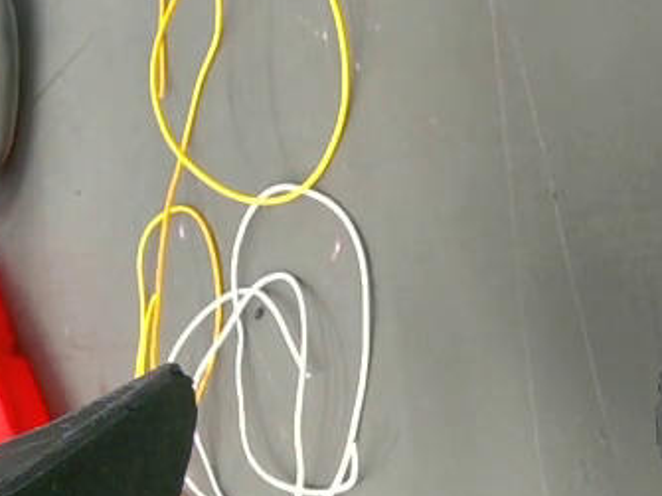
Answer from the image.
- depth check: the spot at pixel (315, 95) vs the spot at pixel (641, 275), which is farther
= spot at pixel (315, 95)
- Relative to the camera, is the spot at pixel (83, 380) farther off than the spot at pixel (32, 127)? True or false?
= false
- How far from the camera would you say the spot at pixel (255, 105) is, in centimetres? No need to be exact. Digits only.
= 28
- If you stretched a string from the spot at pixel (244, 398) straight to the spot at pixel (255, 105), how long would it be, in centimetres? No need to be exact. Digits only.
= 11
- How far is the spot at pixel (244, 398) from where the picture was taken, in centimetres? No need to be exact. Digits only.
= 29
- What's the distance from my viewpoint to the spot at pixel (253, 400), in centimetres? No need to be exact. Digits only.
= 28
